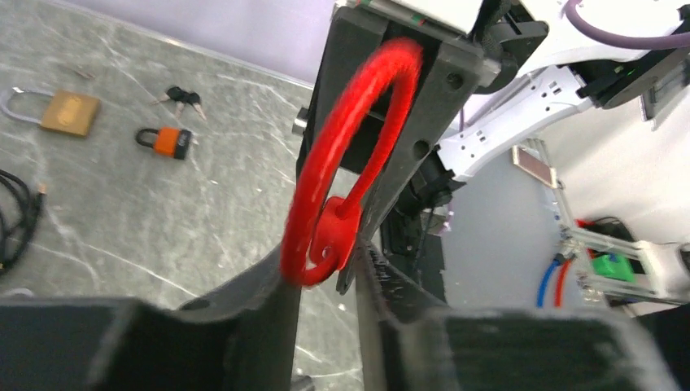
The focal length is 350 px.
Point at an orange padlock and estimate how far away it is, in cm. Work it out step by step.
Location: (168, 142)
Endpoints: (136, 132), (189, 146)
Size in the image = sqrt((189 - 136)**2 + (146 - 132)**2) = 55 px
Real size ~ 7.8 cm
Distance from the camera = focal length * real size / size in the image = 350 * 7.8 / 55 = 49.6 cm
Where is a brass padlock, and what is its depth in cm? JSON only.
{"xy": [69, 111], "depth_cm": 46.5}
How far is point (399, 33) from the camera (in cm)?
14.7
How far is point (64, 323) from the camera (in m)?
0.033
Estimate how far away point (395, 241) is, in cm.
60.3
